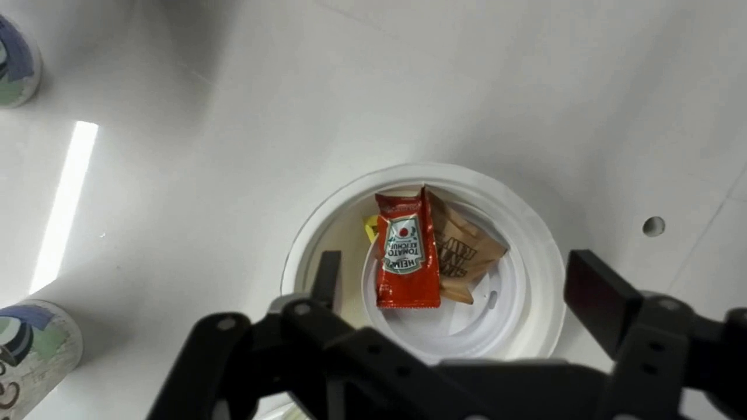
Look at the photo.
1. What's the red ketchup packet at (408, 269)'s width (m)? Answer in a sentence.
The real-world width of the red ketchup packet at (408, 269) is close to 0.030 m.
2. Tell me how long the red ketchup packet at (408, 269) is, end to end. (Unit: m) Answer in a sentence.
At full length, the red ketchup packet at (408, 269) measures close to 0.059 m.
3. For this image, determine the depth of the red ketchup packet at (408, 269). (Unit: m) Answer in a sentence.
Relative to the camera, the red ketchup packet at (408, 269) sits at a depth of 0.229 m.
